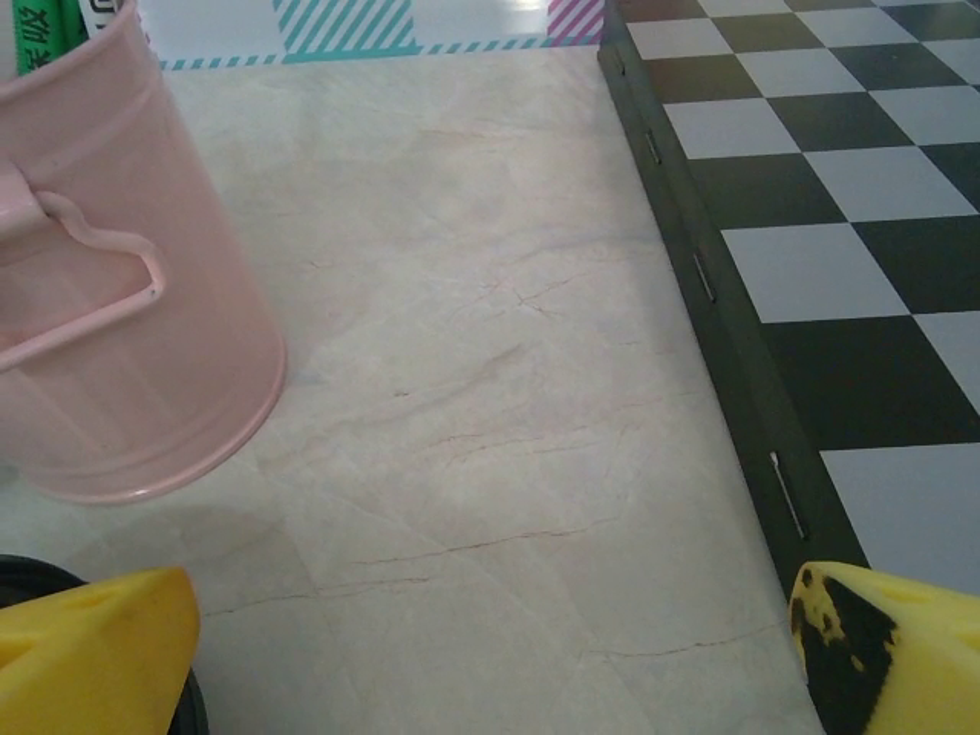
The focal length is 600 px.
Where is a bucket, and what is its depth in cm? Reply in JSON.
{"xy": [123, 307], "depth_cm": 13.5}
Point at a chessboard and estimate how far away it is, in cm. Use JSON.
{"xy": [827, 199], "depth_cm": 19.2}
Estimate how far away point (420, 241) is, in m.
0.25
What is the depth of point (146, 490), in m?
0.18
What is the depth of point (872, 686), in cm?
7.4
